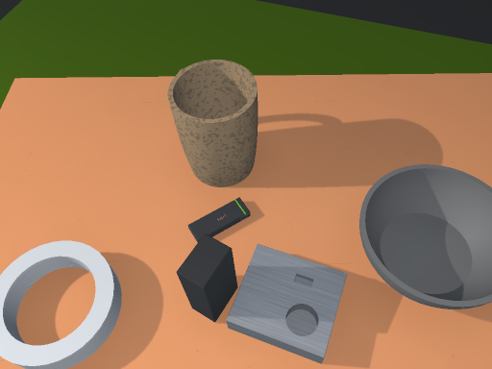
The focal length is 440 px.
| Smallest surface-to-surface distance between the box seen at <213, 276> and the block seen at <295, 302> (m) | 0.005 |
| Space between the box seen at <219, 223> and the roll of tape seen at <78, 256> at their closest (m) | 0.078 |
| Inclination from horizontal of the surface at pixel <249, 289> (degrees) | 0 |
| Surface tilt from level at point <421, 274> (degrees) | 0 |
